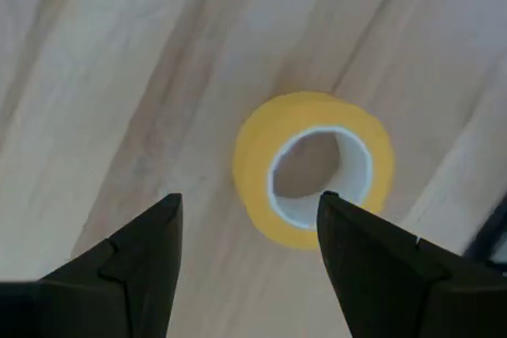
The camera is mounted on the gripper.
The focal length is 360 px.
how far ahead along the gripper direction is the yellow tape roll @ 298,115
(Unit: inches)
roughly 1.1 in
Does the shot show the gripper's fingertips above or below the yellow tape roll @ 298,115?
below
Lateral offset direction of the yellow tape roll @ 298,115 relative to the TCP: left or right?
right
